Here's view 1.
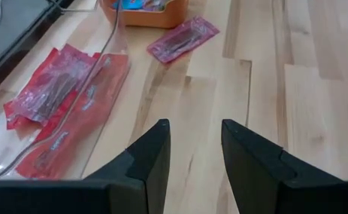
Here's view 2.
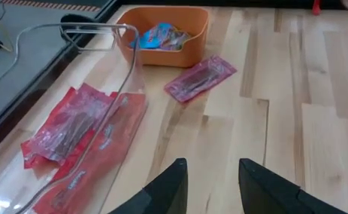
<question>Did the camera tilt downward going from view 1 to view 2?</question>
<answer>No.</answer>
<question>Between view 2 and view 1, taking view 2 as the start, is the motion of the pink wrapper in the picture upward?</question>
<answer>Yes.</answer>
